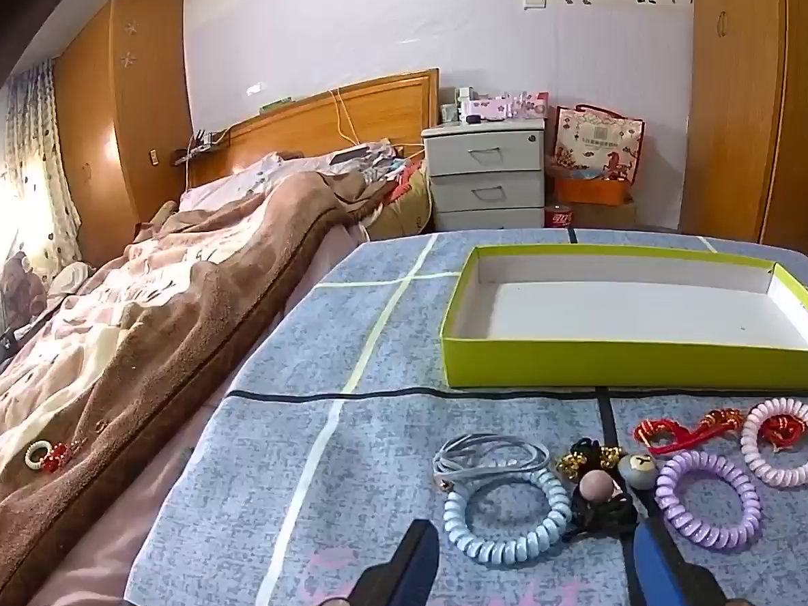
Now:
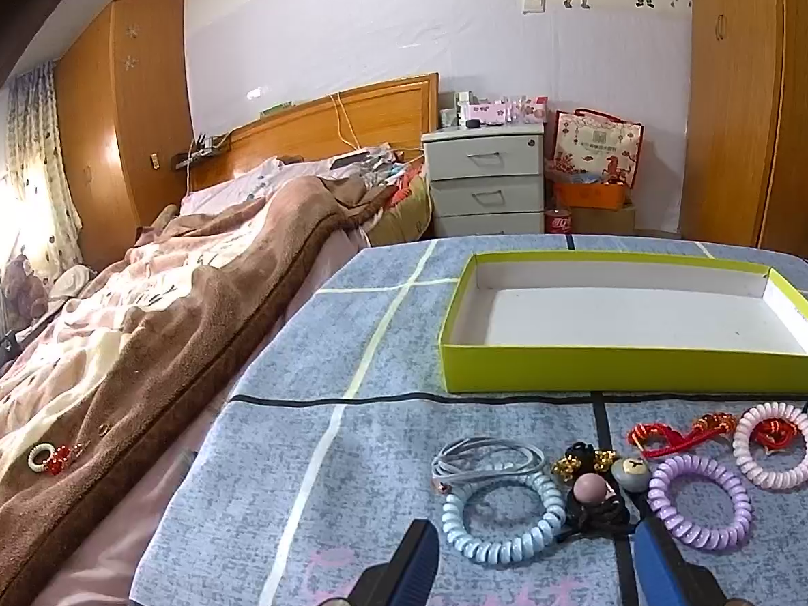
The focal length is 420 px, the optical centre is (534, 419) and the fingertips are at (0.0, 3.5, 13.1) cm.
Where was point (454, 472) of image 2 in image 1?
[457, 469]
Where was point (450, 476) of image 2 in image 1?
[452, 473]
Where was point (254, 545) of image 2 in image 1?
[251, 544]
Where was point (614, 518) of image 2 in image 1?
[621, 516]
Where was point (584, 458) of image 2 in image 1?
[590, 455]
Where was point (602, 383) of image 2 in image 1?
[607, 378]
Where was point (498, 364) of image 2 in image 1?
[501, 358]
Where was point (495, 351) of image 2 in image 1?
[497, 345]
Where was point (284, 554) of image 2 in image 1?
[281, 554]
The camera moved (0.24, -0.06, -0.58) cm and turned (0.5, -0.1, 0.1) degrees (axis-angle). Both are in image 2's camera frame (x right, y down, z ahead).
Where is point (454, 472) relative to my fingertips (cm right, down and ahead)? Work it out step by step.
Match in image 1: (457, 469)
Lens distortion: small
Corrected for the turn = (457, 469) rotated by (-0.5, 0.1, -0.1) degrees = (458, 473)
Shift in x = 458 − 454 = 4 px, too small to triangulate
Depth by eye ≈ 18.9 cm
Right of the camera = (x − centre x) × depth ÷ focal length = (454 − 534) × 18.9 ÷ 420 = -3.6 cm
Down from the camera = (y − centre y) × depth ÷ focal length = (472 − 419) × 18.9 ÷ 420 = 2.4 cm
From the fingertips = (right, down, depth) − fingertips = (-3.6, 2.4, 18.9) − (0.0, 3.5, 13.1) = (-3.6, -1.1, 5.8) cm
Would the fingertips close on that exact spot? no
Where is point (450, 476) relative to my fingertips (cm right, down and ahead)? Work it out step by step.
Match in image 1: (452, 473)
Lens distortion: small
Corrected for the turn = (452, 473) rotated by (-0.5, 0.1, -0.1) degrees = (453, 477)
Shift in x = 453 − 450 = 3 px, too small to triangulate
Depth by eye ≈ 18.8 cm
Right of the camera = (x − centre x) × depth ÷ focal length = (450 − 534) × 18.8 ÷ 420 = -3.8 cm
Down from the camera = (y − centre y) × depth ÷ focal length = (476 − 419) × 18.8 ÷ 420 = 2.6 cm
From the fingertips = (right, down, depth) − fingertips = (-3.8, 2.6, 18.8) − (0.0, 3.5, 13.1) = (-3.8, -0.9, 5.7) cm
Would the fingertips close on that exact spot? no
